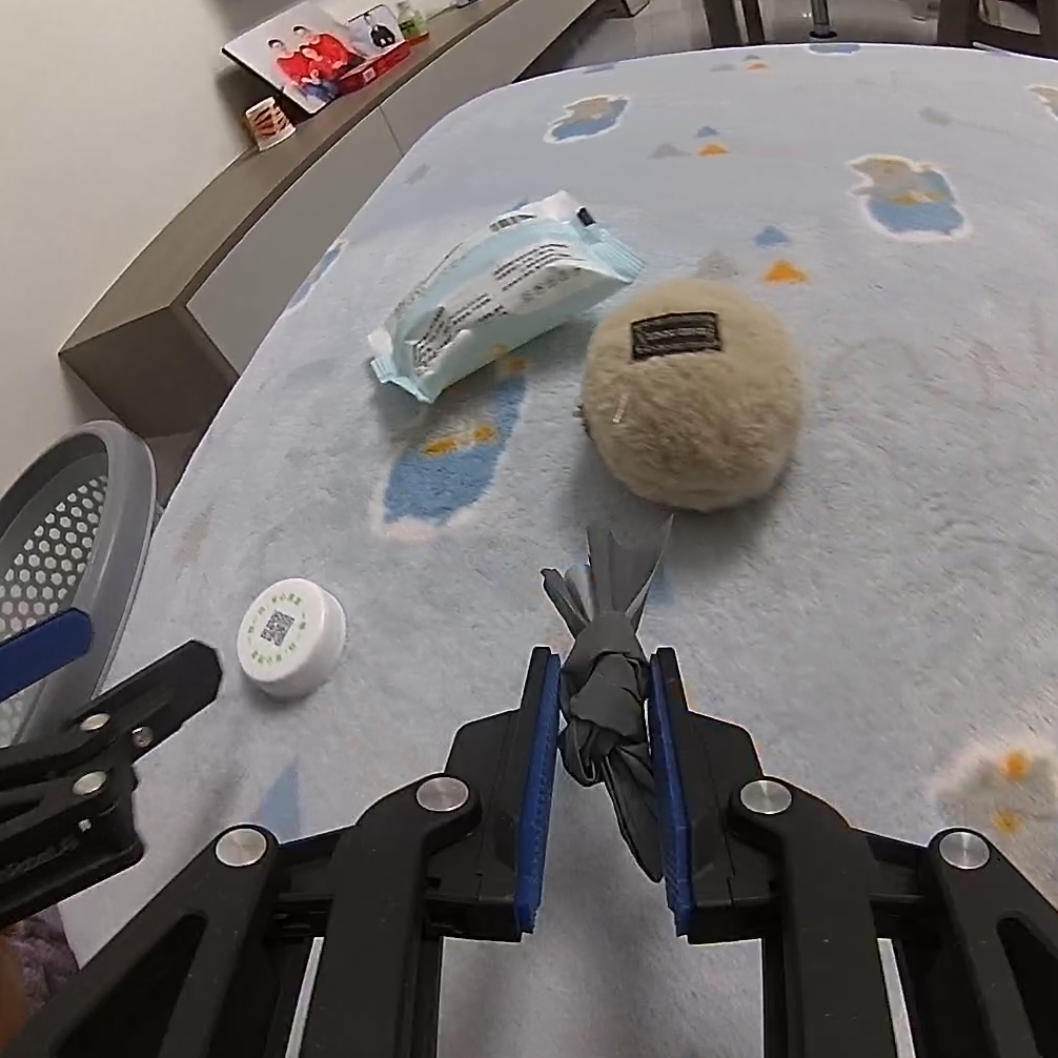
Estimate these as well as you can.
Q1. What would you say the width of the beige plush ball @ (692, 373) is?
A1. About 6.1 centimetres, judging by the image.

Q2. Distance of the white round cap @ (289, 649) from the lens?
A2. The white round cap @ (289, 649) sits about 18.3 centimetres away.

